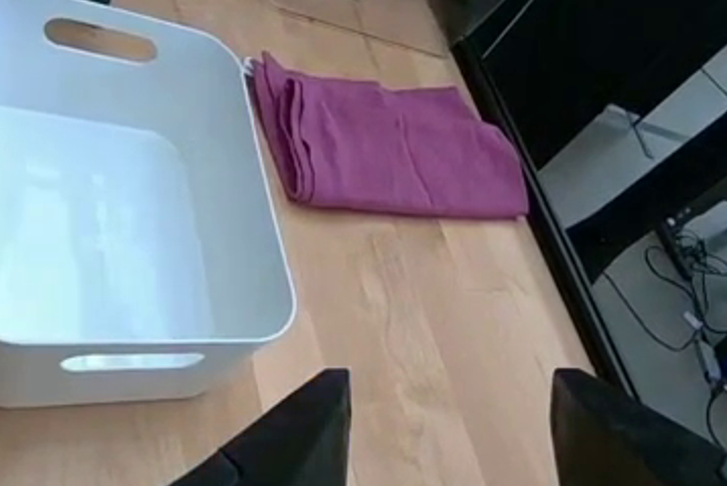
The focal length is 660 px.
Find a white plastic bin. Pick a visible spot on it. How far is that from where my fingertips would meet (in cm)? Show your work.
Where the fingertips would meet: at (449, 392), depth ≈ 10.9 cm
White plastic bin: at (120, 285), depth ≈ 35.3 cm
Forward = object depth - fingertip depth = 35.3 - 10.9 = 24.4 cm
Right of the fingertips ≈ -15.3 cm
Down from the fingertips ≈ -1.6 cm
Distance = √(forward² + right² + down²) = √(24.4² + (-15.3)² + (-1.6)²) = 28.8 cm
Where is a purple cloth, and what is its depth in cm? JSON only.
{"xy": [380, 151], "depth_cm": 51.5}
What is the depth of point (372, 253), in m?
0.473
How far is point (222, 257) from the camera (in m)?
0.370
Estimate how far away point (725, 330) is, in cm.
258.5
